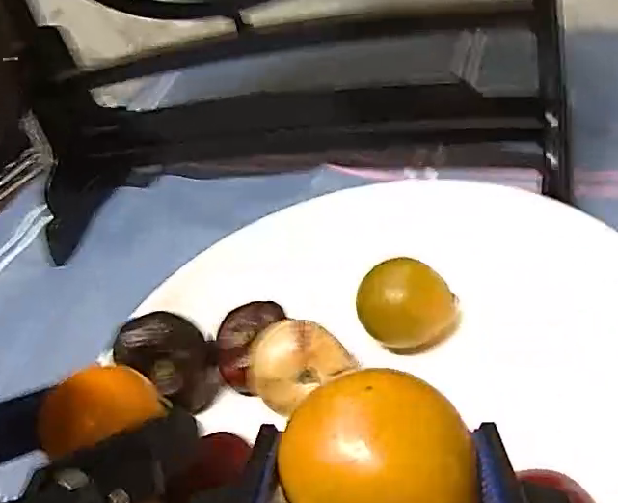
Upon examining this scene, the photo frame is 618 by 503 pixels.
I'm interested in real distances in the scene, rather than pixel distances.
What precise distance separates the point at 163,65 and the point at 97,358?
0.603ft

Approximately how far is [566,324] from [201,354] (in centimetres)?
15.4

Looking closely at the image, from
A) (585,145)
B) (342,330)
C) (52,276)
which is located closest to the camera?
(342,330)

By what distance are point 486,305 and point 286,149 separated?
175mm

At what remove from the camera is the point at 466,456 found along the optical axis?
9.8 cm

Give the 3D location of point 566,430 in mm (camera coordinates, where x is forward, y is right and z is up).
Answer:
(195, 93, -65)

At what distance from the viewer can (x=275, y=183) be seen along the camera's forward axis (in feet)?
1.26

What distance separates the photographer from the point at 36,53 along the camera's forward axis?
1.250ft

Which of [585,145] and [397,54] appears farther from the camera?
[397,54]

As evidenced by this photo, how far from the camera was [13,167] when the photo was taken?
4.157 ft

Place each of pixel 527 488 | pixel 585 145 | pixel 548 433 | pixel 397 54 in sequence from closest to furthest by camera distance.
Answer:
pixel 527 488
pixel 548 433
pixel 585 145
pixel 397 54

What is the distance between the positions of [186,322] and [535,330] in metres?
0.15

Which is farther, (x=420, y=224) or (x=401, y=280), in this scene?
(x=420, y=224)

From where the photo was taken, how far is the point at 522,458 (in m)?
0.19

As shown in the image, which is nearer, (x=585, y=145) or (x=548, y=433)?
(x=548, y=433)

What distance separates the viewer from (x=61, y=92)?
1.316ft

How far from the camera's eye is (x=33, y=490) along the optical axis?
0.351ft

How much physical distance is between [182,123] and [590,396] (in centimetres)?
30.7

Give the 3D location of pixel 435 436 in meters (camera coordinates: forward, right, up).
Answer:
(0.097, 0.022, -0.032)

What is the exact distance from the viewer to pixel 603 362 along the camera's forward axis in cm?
20.4

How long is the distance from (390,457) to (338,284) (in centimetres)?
19.4

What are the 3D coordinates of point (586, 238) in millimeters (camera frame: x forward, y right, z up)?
(230, 116, 6)

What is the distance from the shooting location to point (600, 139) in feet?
1.04
